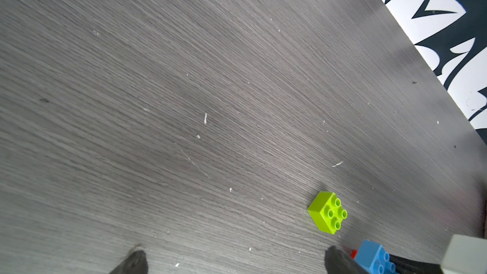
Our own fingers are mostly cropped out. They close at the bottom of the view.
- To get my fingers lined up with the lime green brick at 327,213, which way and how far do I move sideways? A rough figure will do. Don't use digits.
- ten centimetres to the right
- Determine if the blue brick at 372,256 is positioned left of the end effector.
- no
